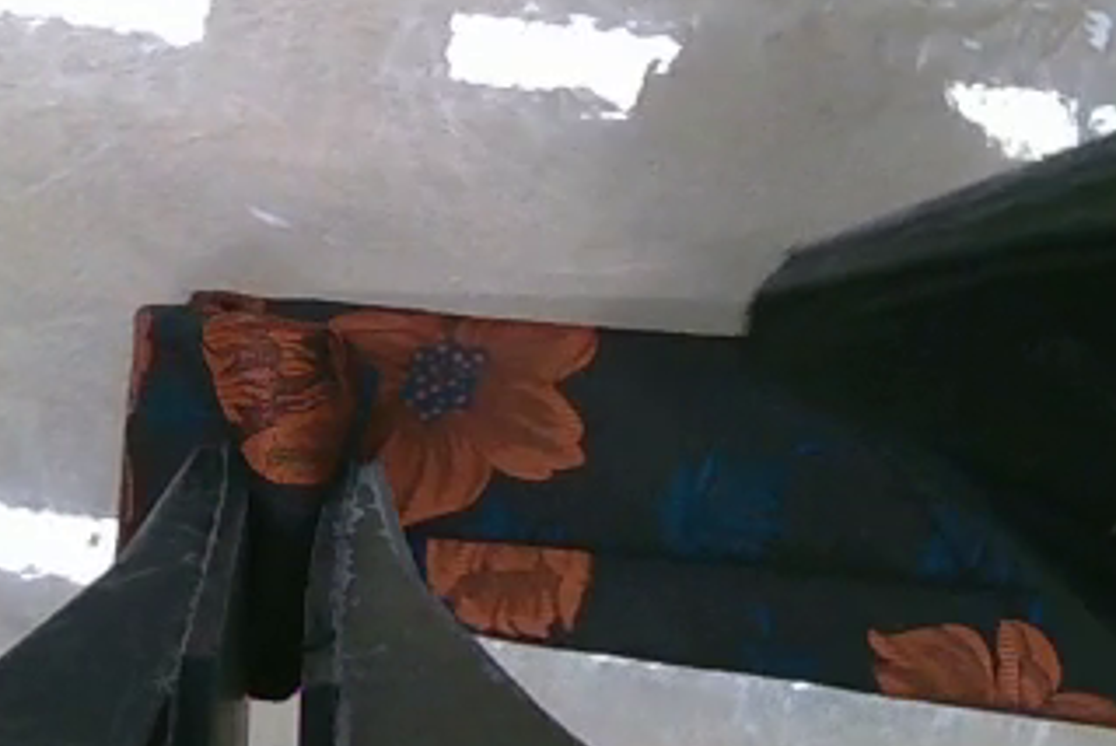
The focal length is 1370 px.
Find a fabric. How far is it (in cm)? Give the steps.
Location: (610, 488)
Opposite edges: (647, 656), (694, 337)
Size in the image = √((694 - 647)² + (656 - 337)²) = 322 px
True size ≈ 4.5 cm
Distance = focal length × true size / size in the image = 1370 × 4.5 / 322 = 19.1 cm
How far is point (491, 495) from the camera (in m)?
0.186
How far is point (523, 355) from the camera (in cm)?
18.8
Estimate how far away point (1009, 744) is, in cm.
19.8
